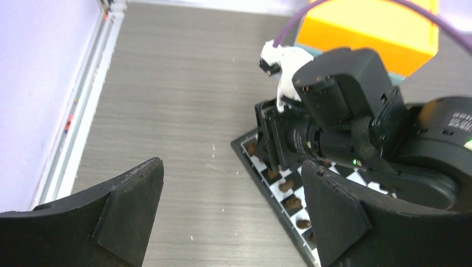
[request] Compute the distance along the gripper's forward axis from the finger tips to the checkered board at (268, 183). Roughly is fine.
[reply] 5 inches.
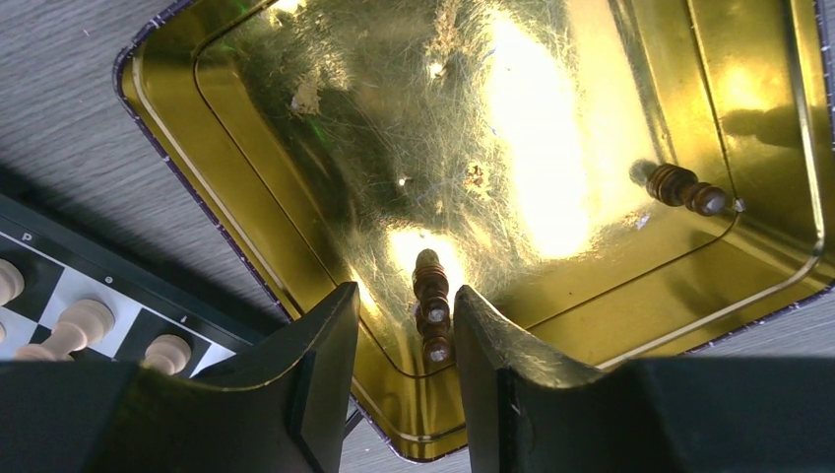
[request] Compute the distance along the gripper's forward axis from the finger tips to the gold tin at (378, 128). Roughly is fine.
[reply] 2 inches.
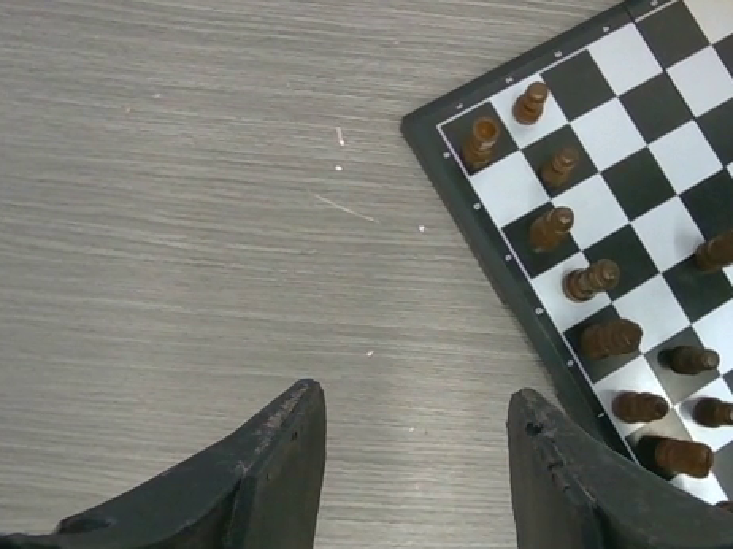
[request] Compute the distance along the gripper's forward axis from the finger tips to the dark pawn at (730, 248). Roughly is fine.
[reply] 6 inches.
